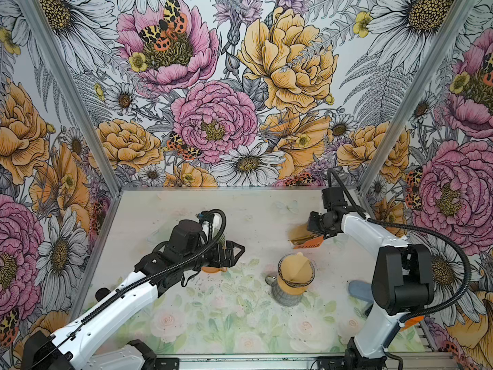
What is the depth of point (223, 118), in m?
1.02
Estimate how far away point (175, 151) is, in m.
1.14
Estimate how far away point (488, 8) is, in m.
0.68
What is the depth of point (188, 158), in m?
1.17
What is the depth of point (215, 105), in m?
0.98
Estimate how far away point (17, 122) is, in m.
0.70
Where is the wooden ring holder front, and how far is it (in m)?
(287, 289), 0.809 m
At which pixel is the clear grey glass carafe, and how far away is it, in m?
(281, 297), 0.856 m
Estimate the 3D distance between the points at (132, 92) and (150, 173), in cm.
38.3
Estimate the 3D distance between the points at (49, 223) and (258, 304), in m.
0.73
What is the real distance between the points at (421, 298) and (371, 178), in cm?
83.3
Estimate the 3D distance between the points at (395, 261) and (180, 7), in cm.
87.5
